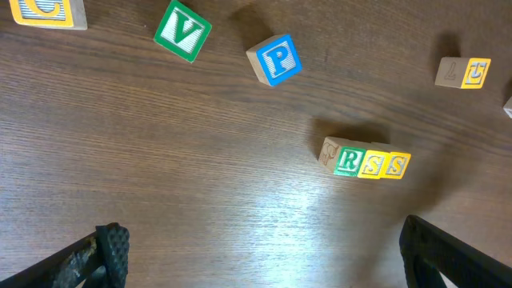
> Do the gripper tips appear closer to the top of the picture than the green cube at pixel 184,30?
No
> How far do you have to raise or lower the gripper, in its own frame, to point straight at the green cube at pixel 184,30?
6.4 cm up
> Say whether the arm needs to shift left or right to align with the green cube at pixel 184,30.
Left
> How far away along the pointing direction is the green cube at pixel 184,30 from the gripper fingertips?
12.1 cm
